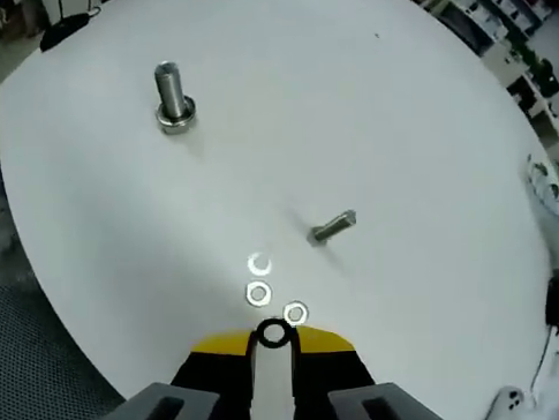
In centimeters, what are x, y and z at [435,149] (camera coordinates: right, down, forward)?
(20.6, -8.2, 26.9)

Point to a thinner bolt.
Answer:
(333,226)

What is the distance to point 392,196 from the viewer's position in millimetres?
228

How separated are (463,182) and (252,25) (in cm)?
36.9

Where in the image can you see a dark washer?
(274, 334)

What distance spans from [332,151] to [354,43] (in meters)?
0.237

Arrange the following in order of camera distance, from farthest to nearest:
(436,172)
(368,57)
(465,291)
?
(368,57), (436,172), (465,291)

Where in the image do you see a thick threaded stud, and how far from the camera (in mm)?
(170, 95), 164 mm

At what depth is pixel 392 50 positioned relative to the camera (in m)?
0.335

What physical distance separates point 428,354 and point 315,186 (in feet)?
0.694

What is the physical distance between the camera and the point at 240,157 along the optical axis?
20.7 cm

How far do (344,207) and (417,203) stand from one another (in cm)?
9.4

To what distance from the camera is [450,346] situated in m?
0.193

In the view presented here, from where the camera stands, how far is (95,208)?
0.548ft

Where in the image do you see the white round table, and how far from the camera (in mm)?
(384, 95), 278 mm

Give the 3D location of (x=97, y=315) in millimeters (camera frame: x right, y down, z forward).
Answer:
(-146, 84, 142)

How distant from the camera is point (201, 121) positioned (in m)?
0.211

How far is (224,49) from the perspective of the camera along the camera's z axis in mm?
251

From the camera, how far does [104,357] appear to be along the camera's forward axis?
132 mm

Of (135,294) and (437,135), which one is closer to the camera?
(135,294)

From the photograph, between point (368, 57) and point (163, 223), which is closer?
point (163, 223)
